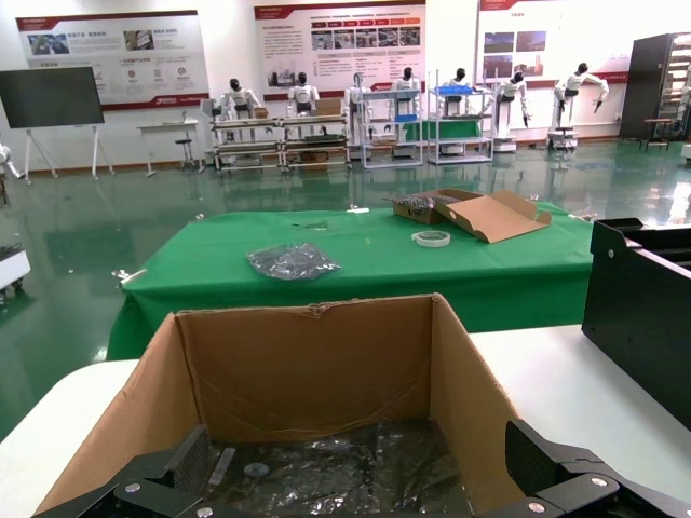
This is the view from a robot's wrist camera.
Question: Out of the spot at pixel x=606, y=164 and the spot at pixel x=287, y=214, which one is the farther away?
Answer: The spot at pixel x=606, y=164

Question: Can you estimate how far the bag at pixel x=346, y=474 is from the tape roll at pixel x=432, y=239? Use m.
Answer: 0.77 m

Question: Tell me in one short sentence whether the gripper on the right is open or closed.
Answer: It's hard to tell, because only part of the right gripper is in view.

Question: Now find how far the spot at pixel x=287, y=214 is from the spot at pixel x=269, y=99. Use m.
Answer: 6.13 m

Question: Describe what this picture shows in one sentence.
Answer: An open cardboard box sits on a white table between two black grippers, with a green-covered table behind it and a row of white robots along the far wall of a large room.

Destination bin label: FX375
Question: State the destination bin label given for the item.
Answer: The destination bin label is FX375.

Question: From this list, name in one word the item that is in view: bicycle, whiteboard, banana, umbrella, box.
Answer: Box

